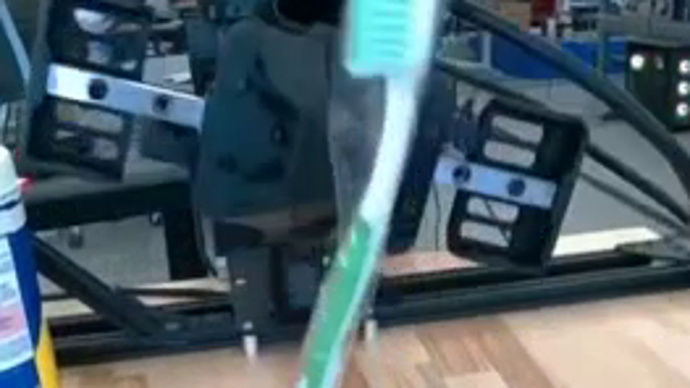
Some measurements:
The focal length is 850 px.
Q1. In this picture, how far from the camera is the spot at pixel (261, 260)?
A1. 86.8 centimeters

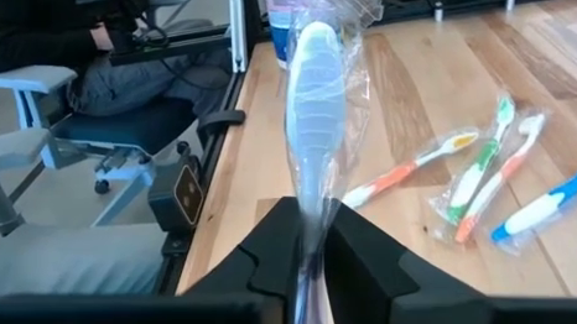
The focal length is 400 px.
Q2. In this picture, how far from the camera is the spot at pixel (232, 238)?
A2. 35.5 centimeters

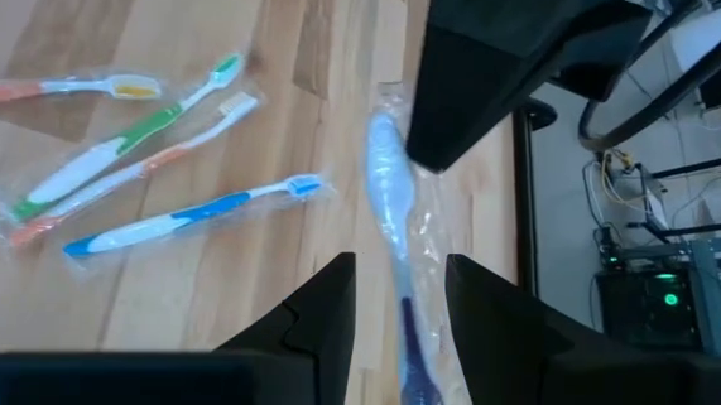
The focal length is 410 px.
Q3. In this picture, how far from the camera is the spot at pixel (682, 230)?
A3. 298.9 centimeters

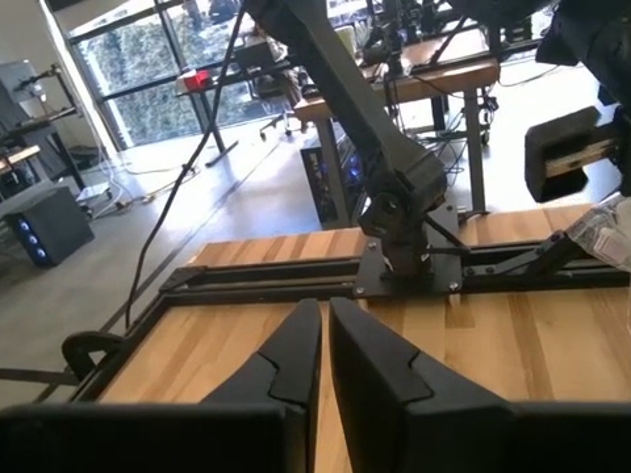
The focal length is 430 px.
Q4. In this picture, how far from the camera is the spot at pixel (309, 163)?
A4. 247.0 centimeters

